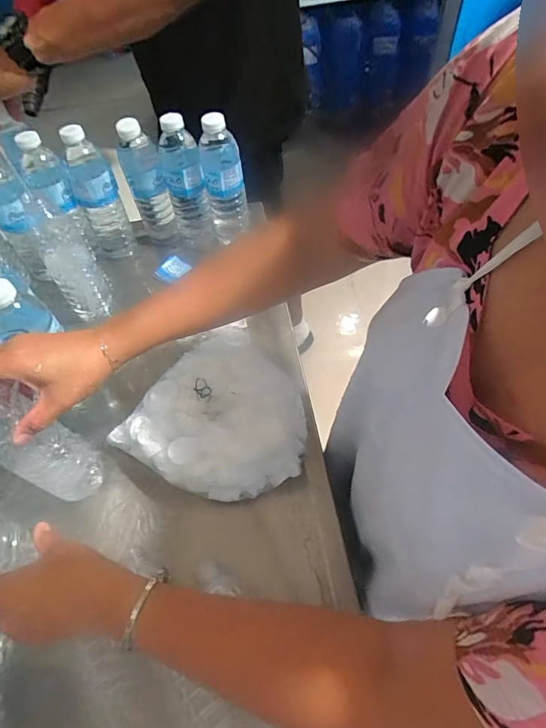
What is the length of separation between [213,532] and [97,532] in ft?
0.44

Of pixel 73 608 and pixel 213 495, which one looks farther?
pixel 213 495

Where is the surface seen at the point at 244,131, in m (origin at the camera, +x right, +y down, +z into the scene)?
(-0.078, -0.625, 1.143)

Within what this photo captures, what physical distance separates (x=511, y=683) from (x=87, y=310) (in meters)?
0.64

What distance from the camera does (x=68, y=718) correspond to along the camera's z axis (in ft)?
1.39

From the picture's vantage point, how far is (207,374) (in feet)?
1.79

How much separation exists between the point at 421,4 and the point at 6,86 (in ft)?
4.56

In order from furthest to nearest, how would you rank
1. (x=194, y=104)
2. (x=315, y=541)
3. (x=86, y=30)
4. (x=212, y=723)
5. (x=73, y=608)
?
(x=194, y=104), (x=86, y=30), (x=315, y=541), (x=212, y=723), (x=73, y=608)

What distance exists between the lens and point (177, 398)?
0.53m

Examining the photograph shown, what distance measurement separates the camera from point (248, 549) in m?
0.48

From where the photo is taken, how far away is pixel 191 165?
64.6 cm

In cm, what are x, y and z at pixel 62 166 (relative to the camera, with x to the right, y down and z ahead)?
(-31.1, -29.2, 62.9)

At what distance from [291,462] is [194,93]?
86.9 centimetres

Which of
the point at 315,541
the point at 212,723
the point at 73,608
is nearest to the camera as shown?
the point at 73,608

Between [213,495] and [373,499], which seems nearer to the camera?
[373,499]

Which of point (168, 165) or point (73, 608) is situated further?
point (168, 165)

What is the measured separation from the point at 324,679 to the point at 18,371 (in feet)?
1.08

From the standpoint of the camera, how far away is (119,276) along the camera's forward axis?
2.412ft

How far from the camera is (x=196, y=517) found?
0.51m

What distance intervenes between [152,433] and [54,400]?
14.3 cm

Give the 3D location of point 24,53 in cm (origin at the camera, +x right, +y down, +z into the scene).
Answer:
(-33.1, -41.4, 56.8)

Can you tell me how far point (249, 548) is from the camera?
18.77 inches

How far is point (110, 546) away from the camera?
0.48 metres
